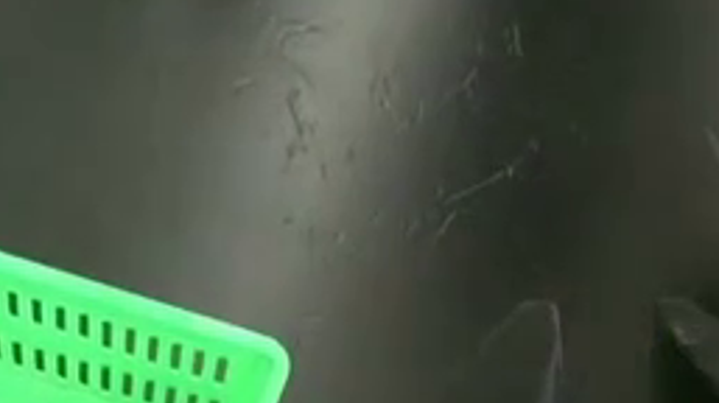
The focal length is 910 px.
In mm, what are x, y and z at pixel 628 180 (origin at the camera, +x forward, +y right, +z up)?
(413, 125, 10)

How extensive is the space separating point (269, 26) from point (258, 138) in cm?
6.4

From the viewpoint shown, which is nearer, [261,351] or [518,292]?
[261,351]

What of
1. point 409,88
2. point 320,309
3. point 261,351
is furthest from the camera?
point 409,88

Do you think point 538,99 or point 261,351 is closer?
point 261,351

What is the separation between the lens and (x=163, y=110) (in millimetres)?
393

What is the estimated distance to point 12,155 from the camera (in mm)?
370

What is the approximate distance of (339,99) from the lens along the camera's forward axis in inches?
16.22

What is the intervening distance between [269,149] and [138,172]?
51mm

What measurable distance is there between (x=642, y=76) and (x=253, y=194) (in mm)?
209

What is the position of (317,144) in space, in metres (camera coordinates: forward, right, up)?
(0.396, -0.016, 0.024)

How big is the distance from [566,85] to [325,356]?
188 mm

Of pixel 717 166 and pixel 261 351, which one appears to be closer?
pixel 261 351

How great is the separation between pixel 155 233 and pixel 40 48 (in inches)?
3.93

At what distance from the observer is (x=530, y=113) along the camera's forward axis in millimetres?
426

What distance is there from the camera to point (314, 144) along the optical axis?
15.57 inches

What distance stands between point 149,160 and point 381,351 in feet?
0.39

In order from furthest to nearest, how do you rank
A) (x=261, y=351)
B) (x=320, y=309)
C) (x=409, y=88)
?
1. (x=409, y=88)
2. (x=320, y=309)
3. (x=261, y=351)

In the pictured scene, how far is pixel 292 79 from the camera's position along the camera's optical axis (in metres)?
0.41

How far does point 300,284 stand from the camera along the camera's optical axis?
357 mm

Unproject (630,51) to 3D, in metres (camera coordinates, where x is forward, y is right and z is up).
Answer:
(0.462, 0.142, 0.079)

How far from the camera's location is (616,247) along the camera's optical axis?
0.39 m

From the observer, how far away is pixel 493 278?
37.1 centimetres
